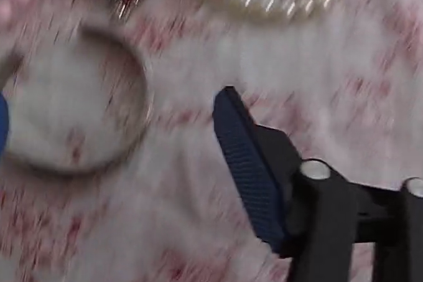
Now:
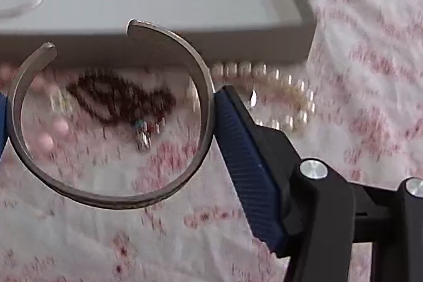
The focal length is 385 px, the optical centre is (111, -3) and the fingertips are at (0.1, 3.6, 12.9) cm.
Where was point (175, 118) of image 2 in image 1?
out of view
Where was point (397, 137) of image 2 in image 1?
out of view
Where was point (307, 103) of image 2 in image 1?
out of view
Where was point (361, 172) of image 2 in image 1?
[392, 85]
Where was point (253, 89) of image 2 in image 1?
out of view
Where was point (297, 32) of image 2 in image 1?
out of view
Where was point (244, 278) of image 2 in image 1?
[224, 211]
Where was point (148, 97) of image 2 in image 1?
out of view
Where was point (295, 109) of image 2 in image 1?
out of view
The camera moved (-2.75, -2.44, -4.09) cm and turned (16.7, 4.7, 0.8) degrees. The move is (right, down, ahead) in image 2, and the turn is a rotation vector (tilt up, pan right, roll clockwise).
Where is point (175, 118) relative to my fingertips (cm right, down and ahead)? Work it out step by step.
Same point in image 1: out of view, so can't triangulate
Estimated depth ≈ 21.6 cm
Right of the camera ≈ 3.7 cm
Down from the camera ≈ 7.1 cm
Offset = (right, down, depth) - fingertips = (3.7, 7.1, 21.6) - (0.1, 3.6, 12.9) = (3.6, 3.5, 8.7) cm
Between the fingers? no
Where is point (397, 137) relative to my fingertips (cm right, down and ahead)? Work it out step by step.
Same point in image 1: out of view, so can't triangulate
Estimated depth ≈ 17.2 cm
Right of the camera ≈ 17.1 cm
Down from the camera ≈ 8.5 cm
Offset = (right, down, depth) - fingertips = (17.1, 8.5, 17.2) - (0.1, 3.6, 12.9) = (17.0, 4.9, 4.3) cm
Between the fingers? no
